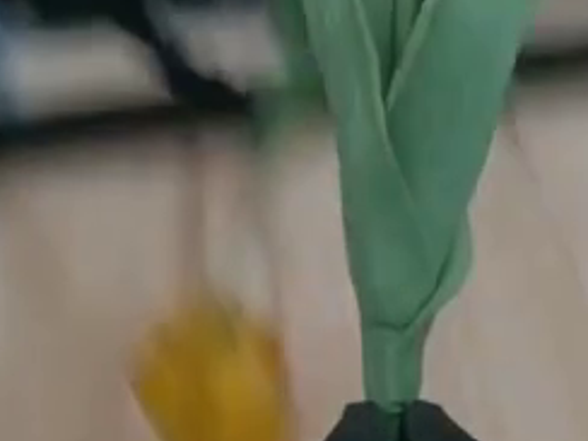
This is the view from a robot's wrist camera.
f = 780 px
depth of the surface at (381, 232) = 108mm.
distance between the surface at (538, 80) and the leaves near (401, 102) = 555mm.
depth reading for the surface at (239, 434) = 365mm.
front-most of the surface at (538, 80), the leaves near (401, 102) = The leaves near (401, 102).
